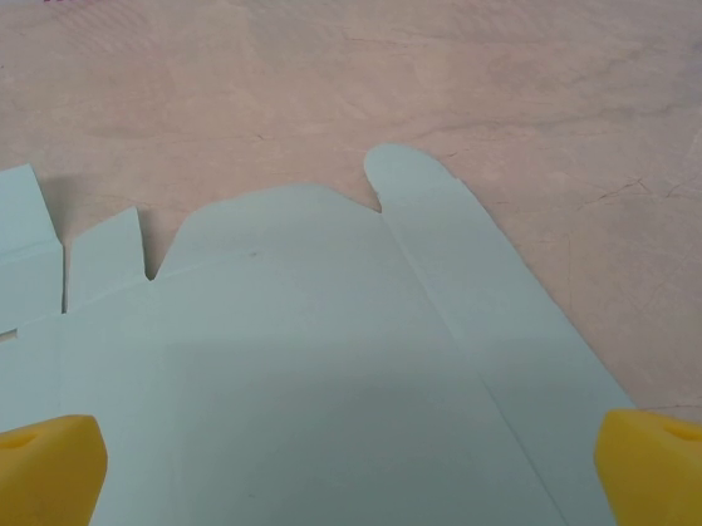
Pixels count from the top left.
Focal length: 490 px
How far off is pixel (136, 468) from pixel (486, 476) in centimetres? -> It's about 11.2 cm.
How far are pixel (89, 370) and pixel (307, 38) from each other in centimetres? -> 25.0 cm
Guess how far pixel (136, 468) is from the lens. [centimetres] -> I'd estimate 16.1 cm.
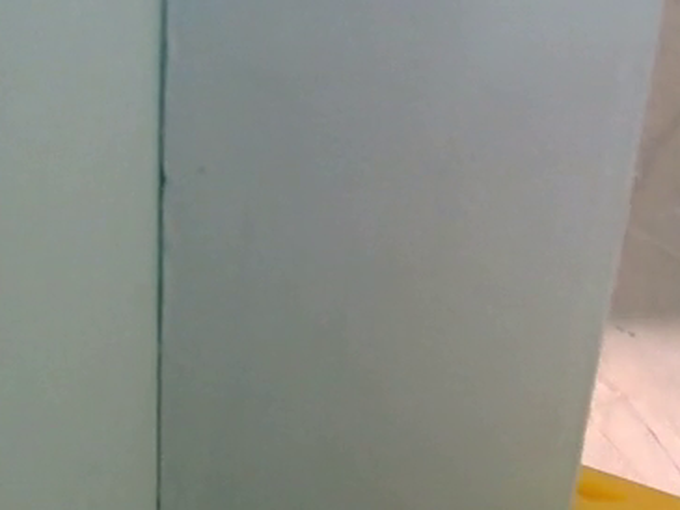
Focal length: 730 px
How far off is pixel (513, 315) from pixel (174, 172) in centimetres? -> It's about 3.2 cm.
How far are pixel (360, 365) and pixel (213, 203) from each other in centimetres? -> 1.9 cm
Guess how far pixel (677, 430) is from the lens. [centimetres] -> I'd estimate 14.5 cm.
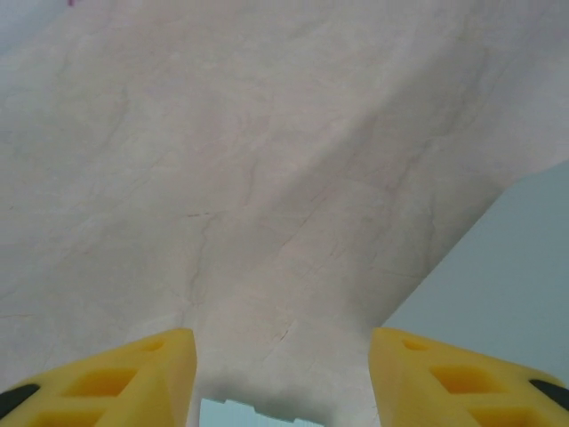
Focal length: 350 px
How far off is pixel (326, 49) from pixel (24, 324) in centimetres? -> It's about 33.5 cm.
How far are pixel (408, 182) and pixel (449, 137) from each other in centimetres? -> 5.1 cm
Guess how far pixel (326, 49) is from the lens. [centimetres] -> I'd estimate 30.6 cm.
